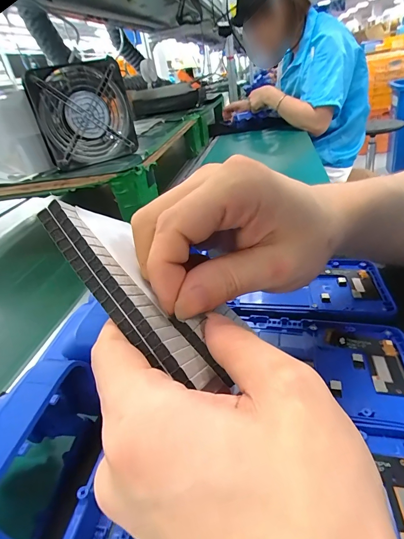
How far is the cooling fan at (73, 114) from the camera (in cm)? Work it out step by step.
Endpoints: (67, 64), (96, 164)
Actual span ≈ 17.1 cm
Apparent span = √((96 - 67)² + (164 - 64)²) = 104 px
Focal length ≈ 320 px
Distance = focal length × actual span / apparent span = 320 × 17.1 / 104 = 52.6 cm
